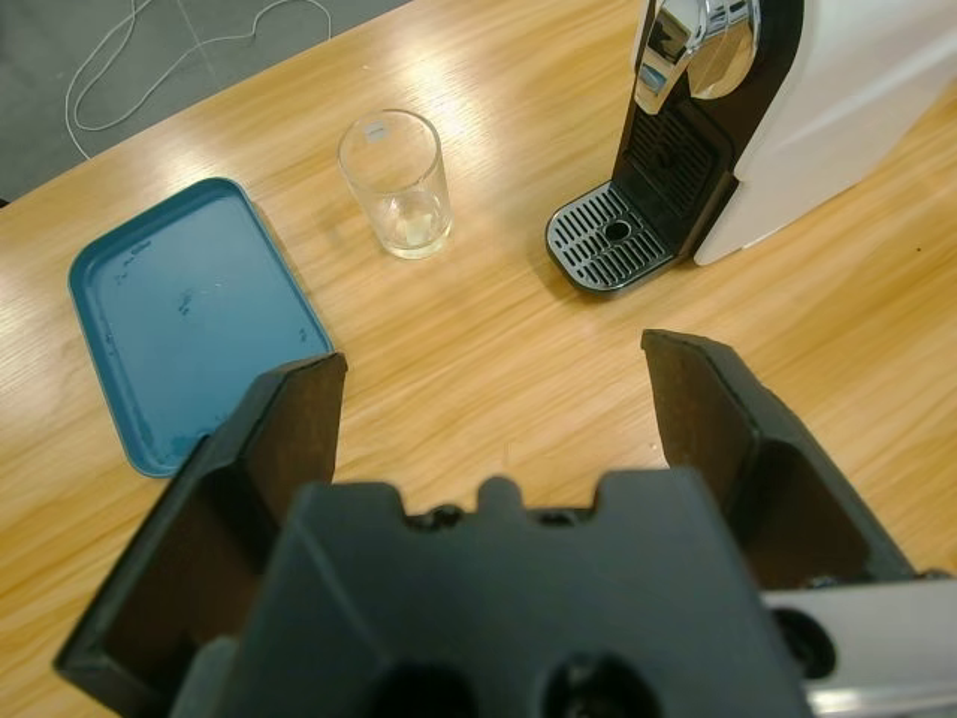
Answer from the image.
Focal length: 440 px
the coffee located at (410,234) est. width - 0.065 metres
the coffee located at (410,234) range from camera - 0.349 metres
